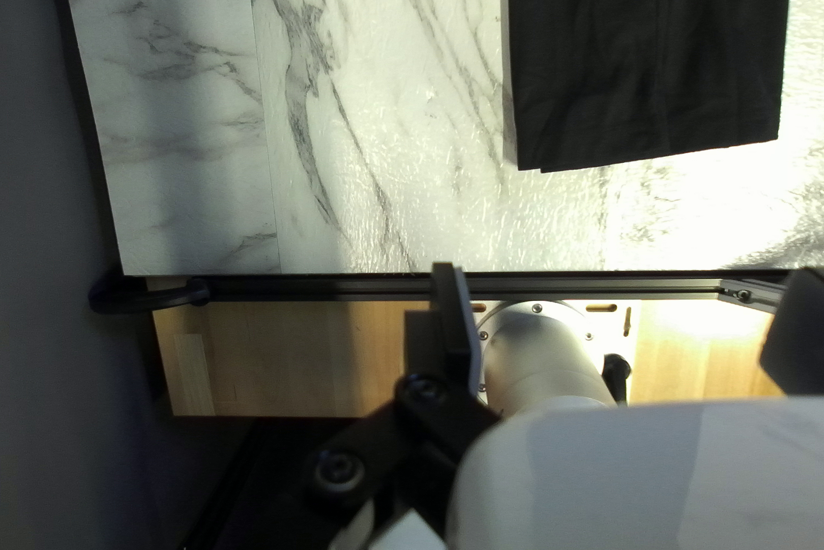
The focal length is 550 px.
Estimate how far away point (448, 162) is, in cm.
47.4
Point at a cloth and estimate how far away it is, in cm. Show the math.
Pixel: (648, 75)
Opposite edges: (511, 86), (781, 86)
Size in pixels = 781 - 511 = 270 px
True size: about 20.2 cm
Depth = focal length * true size / size in pixels = 550 * 20.2 / 270 = 41.1 cm
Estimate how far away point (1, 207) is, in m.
0.42
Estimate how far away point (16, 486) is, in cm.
43.9
